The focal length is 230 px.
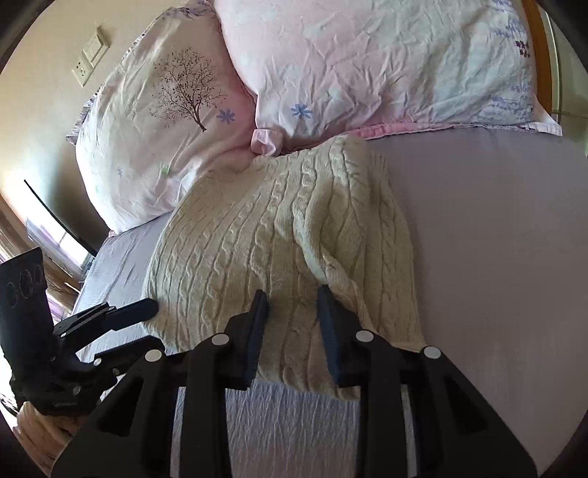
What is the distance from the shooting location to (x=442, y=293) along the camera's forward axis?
0.127 meters

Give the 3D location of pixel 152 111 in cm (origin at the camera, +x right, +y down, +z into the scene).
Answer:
(-21.5, -19.5, 25.7)

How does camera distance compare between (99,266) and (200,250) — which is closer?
(200,250)

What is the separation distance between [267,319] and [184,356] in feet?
0.176

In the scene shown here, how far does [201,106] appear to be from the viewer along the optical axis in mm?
271

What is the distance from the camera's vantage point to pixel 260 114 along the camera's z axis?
26.6cm

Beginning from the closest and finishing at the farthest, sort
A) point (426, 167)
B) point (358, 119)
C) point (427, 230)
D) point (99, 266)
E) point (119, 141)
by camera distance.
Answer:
point (427, 230) → point (426, 167) → point (358, 119) → point (119, 141) → point (99, 266)

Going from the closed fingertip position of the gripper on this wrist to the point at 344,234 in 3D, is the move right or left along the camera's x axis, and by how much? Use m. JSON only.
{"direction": "right", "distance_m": 0.028}

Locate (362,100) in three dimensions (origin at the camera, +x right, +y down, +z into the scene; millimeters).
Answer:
(79, -158, 214)

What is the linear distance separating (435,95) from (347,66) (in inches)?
4.22

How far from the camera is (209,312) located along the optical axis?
13.4cm

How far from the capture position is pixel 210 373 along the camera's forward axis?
0.061m

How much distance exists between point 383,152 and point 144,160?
1.199ft

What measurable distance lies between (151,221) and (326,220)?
0.433 meters

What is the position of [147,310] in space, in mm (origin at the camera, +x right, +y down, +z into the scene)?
(-128, 62, 162)

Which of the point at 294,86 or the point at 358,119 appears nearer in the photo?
the point at 294,86

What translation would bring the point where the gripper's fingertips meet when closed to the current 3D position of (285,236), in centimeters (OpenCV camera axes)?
(-0.6, -3.8, 1.7)

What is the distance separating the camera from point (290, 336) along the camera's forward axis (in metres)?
0.113

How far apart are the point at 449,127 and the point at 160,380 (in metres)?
0.353

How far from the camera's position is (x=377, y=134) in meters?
0.264

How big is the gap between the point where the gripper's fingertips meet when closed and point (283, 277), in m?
0.016

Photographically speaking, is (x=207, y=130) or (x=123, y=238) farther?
(x=123, y=238)

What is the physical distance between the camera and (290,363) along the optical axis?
10.3 centimetres

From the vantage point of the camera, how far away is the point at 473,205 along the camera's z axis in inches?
5.81

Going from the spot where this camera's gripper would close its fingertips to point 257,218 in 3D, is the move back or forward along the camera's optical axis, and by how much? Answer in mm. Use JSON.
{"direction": "forward", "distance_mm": 42}

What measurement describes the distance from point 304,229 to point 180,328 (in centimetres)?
11.3

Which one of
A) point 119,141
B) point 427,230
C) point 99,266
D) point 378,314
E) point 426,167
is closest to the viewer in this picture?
point 378,314
